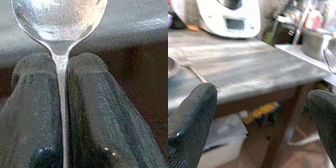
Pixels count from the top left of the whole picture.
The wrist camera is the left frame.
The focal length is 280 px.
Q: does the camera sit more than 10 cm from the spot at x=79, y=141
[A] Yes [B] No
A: B
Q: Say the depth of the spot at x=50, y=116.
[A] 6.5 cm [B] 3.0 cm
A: A
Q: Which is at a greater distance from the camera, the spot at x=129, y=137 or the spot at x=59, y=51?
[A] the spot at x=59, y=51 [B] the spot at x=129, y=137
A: A
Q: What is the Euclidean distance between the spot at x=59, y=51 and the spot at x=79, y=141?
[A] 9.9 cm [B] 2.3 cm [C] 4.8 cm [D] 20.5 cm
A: C
